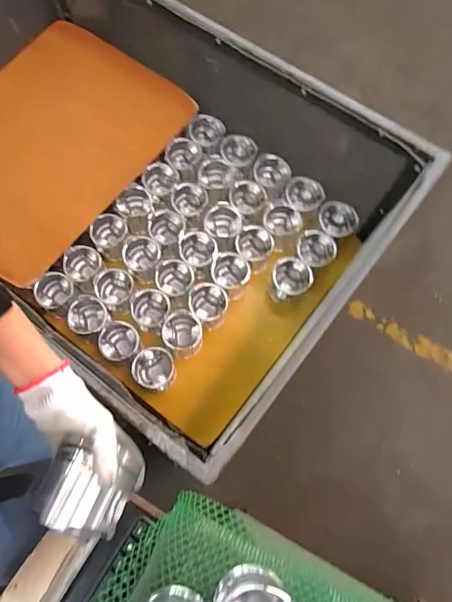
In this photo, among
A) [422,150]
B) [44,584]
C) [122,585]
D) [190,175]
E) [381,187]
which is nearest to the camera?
[122,585]

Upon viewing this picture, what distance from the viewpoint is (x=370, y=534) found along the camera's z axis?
106.5cm

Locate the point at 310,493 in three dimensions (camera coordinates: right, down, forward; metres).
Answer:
(0.247, 0.565, 1.159)

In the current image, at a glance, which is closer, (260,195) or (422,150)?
(422,150)

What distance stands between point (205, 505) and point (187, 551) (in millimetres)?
57

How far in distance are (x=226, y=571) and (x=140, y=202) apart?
831 mm

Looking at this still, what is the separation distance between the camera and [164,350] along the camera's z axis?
85.6 centimetres

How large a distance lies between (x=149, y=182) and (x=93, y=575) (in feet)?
2.782

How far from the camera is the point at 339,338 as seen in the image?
1387mm

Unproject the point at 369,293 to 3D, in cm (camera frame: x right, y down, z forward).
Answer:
(52.0, -2.5, 153.0)

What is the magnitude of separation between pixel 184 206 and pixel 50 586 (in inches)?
32.47

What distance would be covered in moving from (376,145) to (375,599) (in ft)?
2.666

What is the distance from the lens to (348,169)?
973 millimetres

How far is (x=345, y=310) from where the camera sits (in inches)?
55.39

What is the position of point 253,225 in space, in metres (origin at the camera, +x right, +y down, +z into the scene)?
(0.063, -0.178, 0.985)

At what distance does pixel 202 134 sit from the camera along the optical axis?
1091 mm

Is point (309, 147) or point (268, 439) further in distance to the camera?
point (268, 439)

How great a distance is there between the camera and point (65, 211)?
3.131ft

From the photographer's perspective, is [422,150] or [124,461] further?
[422,150]

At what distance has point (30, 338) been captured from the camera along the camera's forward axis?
1.249 ft

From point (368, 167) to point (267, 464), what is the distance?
2.837 ft

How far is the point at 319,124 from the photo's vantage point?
0.943 meters

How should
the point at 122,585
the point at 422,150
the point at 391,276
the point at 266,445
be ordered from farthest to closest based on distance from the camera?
the point at 391,276
the point at 266,445
the point at 422,150
the point at 122,585
